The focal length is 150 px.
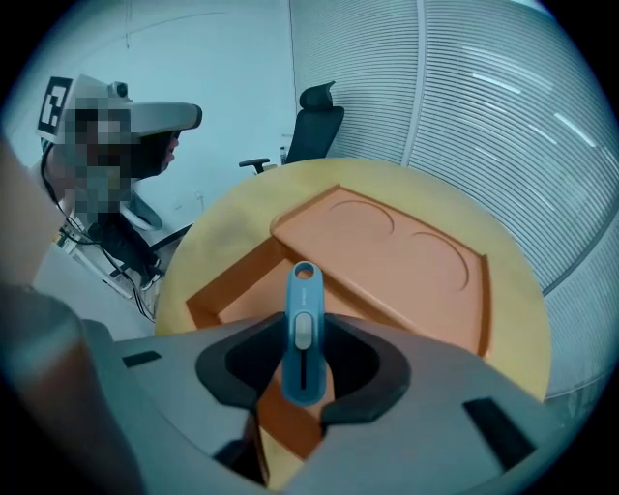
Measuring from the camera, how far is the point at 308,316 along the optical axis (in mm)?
97

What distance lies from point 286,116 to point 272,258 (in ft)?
5.486

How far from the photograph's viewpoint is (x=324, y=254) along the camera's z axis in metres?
0.147

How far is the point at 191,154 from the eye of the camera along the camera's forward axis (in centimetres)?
101.1

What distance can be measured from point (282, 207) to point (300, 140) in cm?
89.6

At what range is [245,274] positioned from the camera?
168 millimetres

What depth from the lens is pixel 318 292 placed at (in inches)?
4.22

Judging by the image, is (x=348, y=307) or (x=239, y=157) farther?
(x=239, y=157)

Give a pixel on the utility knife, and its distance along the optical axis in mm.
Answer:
(303, 290), 107 mm

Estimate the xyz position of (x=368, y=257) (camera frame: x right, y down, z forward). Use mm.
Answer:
(61, 14, 144)

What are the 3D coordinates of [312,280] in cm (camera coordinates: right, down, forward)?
(0.3, 2.8, 11.1)

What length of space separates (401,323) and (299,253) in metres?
0.114

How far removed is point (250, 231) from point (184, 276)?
0.483 ft

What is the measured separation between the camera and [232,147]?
1207 millimetres

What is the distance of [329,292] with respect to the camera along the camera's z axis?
0.162 meters

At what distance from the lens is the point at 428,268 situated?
13.0 centimetres

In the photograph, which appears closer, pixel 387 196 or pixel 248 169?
pixel 387 196

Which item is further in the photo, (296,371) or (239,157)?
(239,157)
